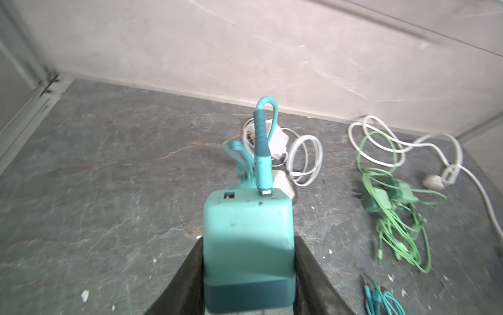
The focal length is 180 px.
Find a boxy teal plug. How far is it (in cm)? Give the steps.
Position in the image: (247, 218)
Endpoints: (204, 206), (292, 203)
Span in pixels = √((292 − 204)² + (206 − 203)²) = 88 px
Physical span ≈ 3.9 cm
Distance = focal length × physical span ÷ span in pixels = 180 × 3.9 ÷ 88 = 8.0 cm
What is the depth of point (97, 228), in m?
0.232
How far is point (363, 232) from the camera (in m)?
0.326
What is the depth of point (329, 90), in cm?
44.4
